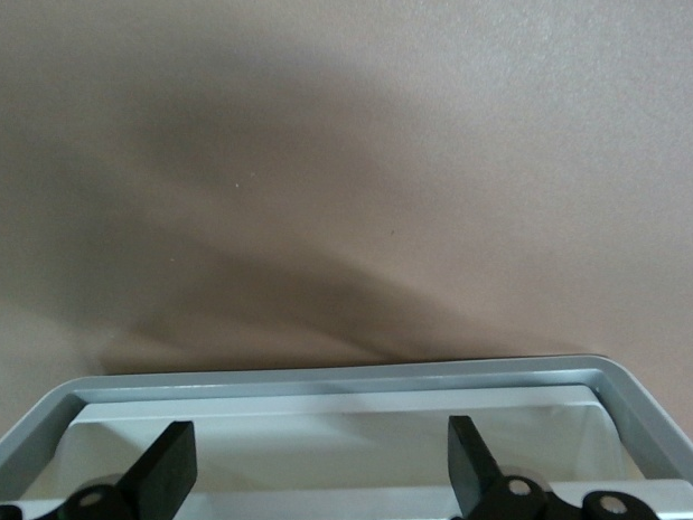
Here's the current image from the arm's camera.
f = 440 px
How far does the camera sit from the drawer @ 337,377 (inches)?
8in
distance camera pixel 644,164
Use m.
0.17m
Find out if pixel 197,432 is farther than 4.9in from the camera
Yes
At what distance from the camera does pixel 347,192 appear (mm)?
181mm
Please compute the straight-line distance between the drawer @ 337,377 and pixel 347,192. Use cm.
9cm
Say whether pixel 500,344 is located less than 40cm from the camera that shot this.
Yes
